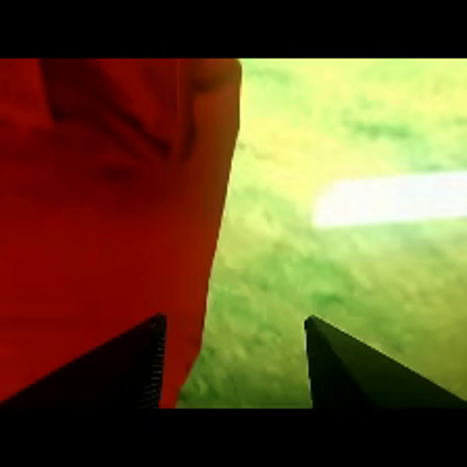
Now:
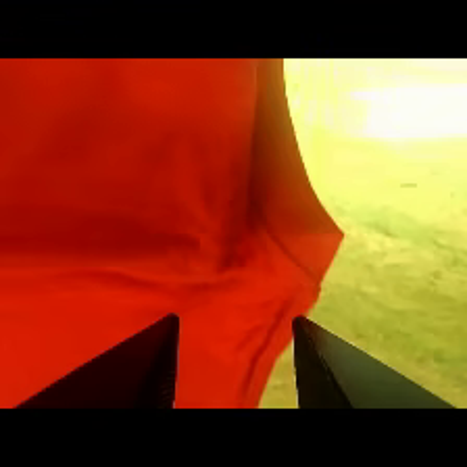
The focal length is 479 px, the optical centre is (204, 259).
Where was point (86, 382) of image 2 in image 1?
on the gripper
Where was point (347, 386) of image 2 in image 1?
on the gripper
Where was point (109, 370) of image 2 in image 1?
on the gripper
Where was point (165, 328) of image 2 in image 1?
on the gripper
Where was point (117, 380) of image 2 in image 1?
on the gripper
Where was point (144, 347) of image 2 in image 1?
on the gripper
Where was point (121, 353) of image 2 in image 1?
on the gripper
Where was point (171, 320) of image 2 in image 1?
on the gripper
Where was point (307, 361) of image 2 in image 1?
on the gripper
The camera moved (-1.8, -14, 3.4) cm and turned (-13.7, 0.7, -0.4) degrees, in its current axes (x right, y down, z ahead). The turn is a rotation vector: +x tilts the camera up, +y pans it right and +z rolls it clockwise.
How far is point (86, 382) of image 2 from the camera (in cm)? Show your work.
In image 1: it moves with the camera, so can't triangulate
Estimated depth ≈ 10.9 cm
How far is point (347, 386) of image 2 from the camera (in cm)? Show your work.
In image 1: it moves with the camera, so can't triangulate
Estimated depth ≈ 11.4 cm
